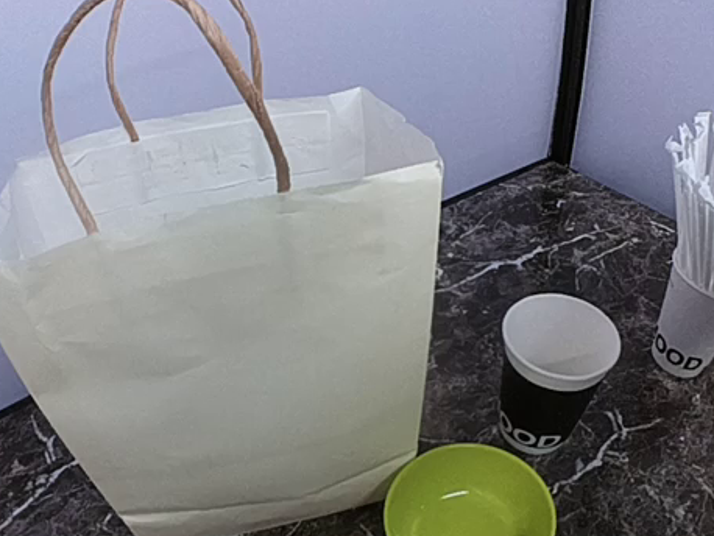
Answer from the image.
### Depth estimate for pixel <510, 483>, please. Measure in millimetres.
345 mm

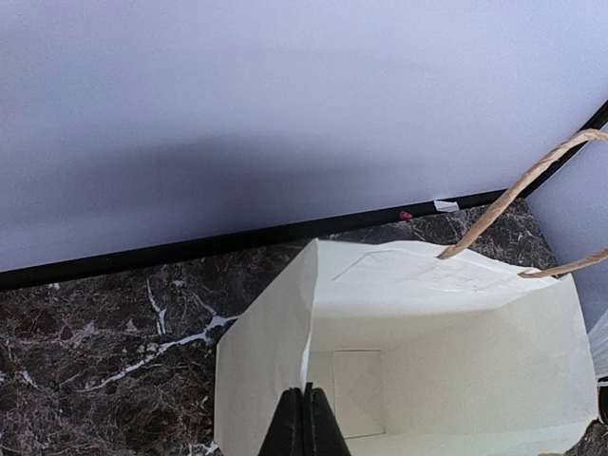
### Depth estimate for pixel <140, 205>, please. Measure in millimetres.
326 mm

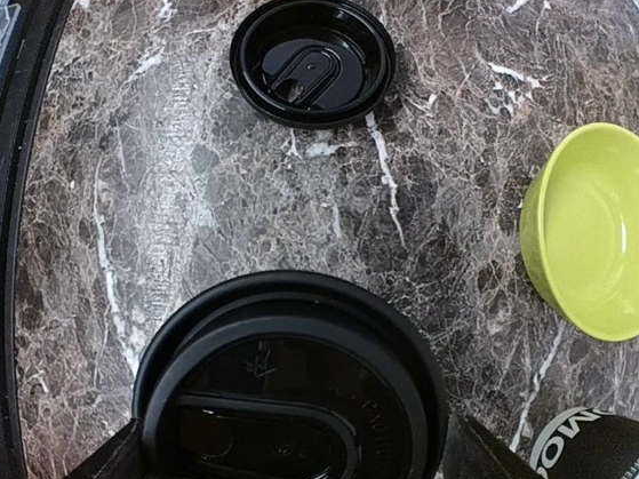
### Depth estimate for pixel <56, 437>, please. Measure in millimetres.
195 mm

